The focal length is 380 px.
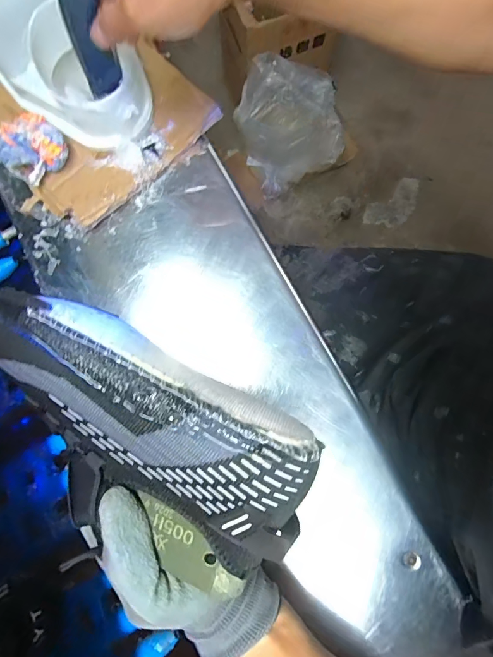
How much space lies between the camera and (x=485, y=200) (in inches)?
46.85

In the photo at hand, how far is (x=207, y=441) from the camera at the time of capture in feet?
0.628

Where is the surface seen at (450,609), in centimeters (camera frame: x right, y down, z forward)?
(17.3, 24.0, 33.0)

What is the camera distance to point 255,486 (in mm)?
189

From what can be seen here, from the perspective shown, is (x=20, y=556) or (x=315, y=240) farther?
(x=315, y=240)

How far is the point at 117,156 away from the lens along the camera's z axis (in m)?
0.400

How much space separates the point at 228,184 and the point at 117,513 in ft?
1.067

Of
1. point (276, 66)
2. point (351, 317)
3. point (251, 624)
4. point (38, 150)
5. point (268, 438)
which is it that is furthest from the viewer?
point (276, 66)

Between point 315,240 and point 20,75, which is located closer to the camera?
point 20,75

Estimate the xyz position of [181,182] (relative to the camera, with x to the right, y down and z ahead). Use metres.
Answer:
(-0.071, -0.157, 0.405)

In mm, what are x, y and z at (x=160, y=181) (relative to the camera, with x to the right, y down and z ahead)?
(-92, -157, 402)

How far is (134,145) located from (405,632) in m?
0.520

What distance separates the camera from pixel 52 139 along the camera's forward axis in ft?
1.224

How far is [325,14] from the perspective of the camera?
260mm

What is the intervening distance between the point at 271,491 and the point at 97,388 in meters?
0.106

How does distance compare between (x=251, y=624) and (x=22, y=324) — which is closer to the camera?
(x=22, y=324)

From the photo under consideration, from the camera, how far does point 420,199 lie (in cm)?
119.7

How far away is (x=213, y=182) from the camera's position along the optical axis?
1.324ft

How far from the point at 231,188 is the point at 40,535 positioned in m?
0.383

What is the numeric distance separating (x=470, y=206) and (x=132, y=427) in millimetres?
1331

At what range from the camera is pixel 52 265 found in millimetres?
390

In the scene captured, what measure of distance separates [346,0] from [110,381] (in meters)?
0.284

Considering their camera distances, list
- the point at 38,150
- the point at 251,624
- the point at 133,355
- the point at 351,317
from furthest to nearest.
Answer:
the point at 351,317, the point at 38,150, the point at 251,624, the point at 133,355
